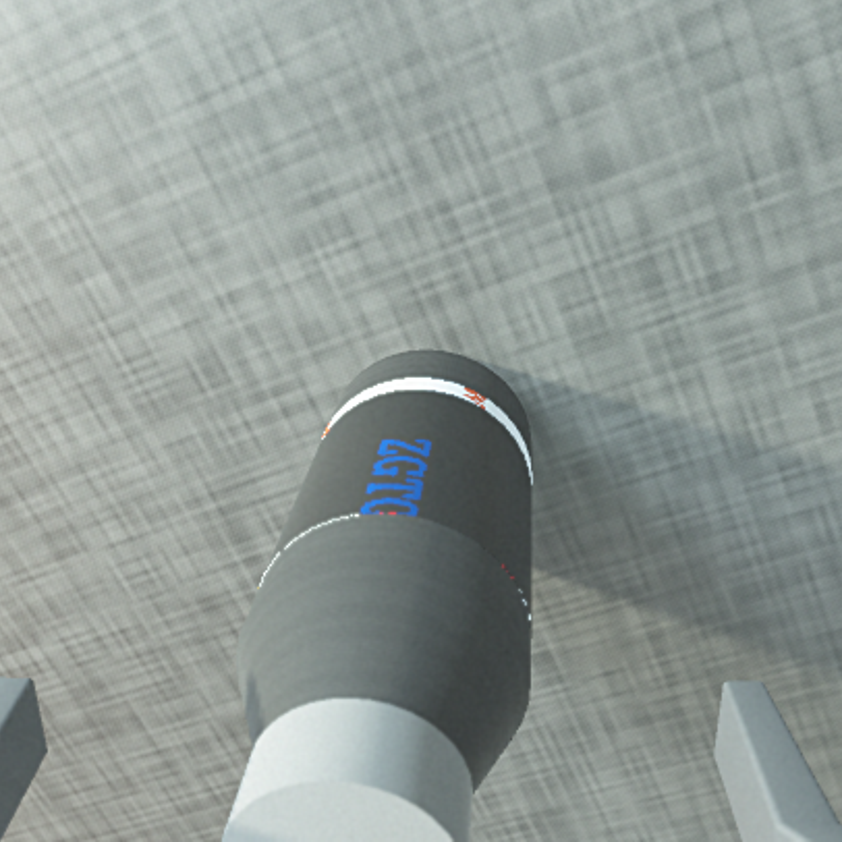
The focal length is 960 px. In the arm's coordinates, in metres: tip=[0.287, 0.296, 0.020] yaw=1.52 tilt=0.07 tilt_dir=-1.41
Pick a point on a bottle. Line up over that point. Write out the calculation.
Bottle: at (393, 614)
Where the gripper would land: (405, 583)
Gap right in the image ≈ 0.001 m
Gap up in the image ≈ 0.009 m (as if seen from straight overhead; perspective puts the point's pixel below the landing spot)
Image right, in the arm's axes = (cos(yaw), sin(yaw)) = (cos(1.52), sin(1.52)) = (0.051, 0.999)
Image up, in the arm's axes = (-sin(yaw), cos(yaw)) = (-0.999, 0.051)
Move = gap right * image right + gap up * image up = 0.001 * (0.051, 0.999) + 0.009 * (-0.999, 0.051) = (-0.009, 0.001) m
Target = tip + move = (0.287, 0.296) + (-0.009, 0.001) = (0.278, 0.297) m
Distance to move = sqrt((-0.009)^2 + 0.001^2) = 0.009 m
Lined up to begin with (within 0.02 m)? 0.009 < 0.02, so yes
